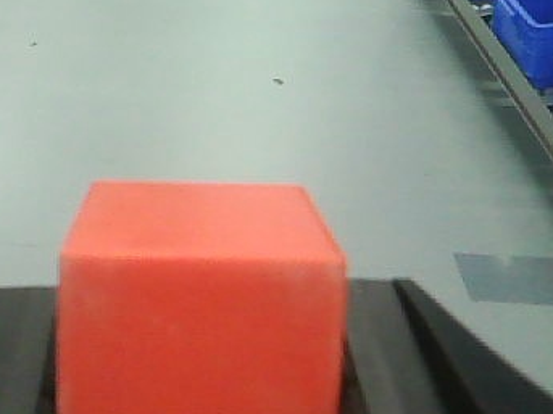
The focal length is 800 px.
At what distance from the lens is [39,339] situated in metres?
0.10

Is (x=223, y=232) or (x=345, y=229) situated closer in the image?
(x=223, y=232)

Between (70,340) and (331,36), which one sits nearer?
(70,340)

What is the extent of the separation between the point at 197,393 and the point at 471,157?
1855mm

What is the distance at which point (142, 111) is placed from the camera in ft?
6.37

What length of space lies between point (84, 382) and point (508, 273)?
1570 mm

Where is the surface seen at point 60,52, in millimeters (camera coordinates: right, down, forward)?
(-598, -428, 2146)

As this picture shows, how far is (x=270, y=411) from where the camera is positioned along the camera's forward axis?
0.338 feet

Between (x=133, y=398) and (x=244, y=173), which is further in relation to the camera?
(x=244, y=173)

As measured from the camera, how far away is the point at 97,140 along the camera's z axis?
1.83 meters

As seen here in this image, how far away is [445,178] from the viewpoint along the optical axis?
181.7cm

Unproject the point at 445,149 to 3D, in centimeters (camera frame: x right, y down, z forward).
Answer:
(39.1, -13.8, 190.8)

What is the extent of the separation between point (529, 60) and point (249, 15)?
932 mm

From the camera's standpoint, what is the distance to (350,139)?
1914mm

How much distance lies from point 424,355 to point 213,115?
6.135 ft

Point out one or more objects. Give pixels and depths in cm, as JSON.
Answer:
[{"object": "red block", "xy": [200, 360], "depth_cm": 9.8}]

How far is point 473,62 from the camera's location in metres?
2.27

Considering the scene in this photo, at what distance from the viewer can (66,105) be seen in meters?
1.94
